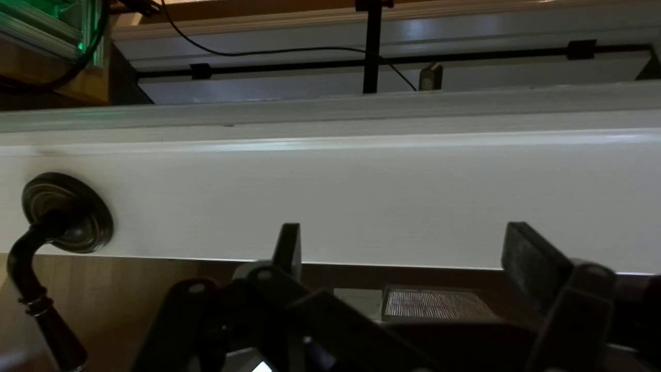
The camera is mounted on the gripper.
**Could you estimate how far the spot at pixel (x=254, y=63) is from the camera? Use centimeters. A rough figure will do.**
~156 centimeters

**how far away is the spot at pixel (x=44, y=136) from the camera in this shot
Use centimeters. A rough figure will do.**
~25 centimeters

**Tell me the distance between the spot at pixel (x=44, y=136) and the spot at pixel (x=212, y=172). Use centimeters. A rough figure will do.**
~12 centimeters

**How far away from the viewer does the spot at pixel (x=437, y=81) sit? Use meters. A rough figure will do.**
~0.65 meters

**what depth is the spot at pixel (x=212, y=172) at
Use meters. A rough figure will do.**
~0.25 meters

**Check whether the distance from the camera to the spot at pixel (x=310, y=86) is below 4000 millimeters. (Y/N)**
Y

